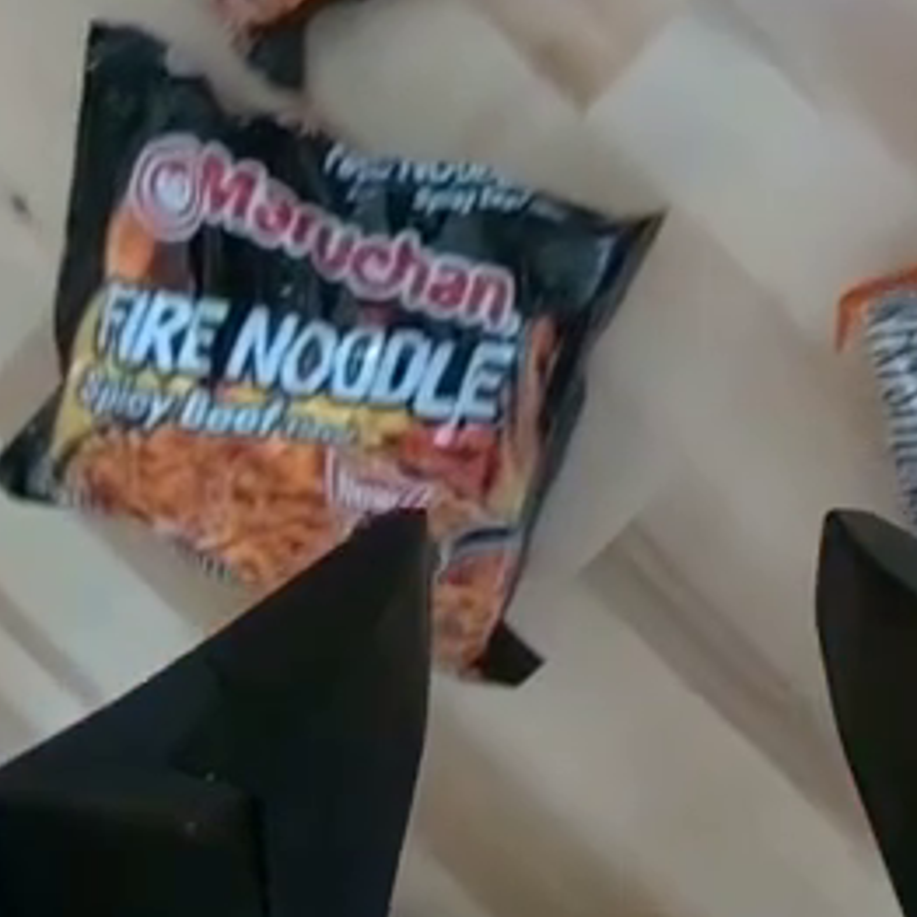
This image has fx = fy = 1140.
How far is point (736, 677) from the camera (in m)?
0.293
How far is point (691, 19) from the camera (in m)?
0.270
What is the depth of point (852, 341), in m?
0.275
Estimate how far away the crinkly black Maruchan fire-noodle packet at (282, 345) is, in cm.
28.1
